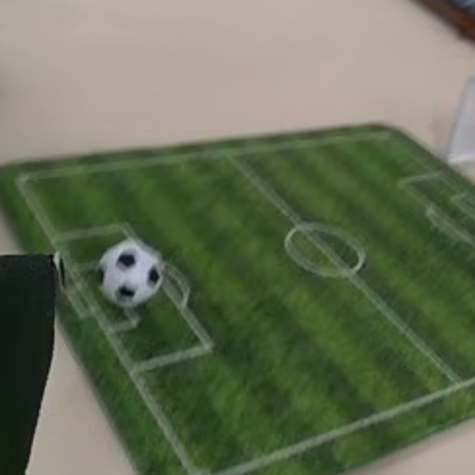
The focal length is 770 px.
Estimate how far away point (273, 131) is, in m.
0.43
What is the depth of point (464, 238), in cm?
37.1
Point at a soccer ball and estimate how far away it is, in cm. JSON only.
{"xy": [131, 269], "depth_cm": 28.1}
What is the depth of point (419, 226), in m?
0.37
